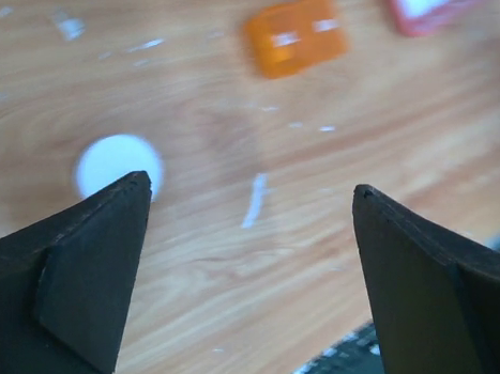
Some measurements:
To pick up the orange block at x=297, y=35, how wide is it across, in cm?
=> Around 3.8 cm, I'd say.
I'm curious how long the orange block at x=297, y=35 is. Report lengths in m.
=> About 0.057 m.
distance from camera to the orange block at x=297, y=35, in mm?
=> Roughly 244 mm.
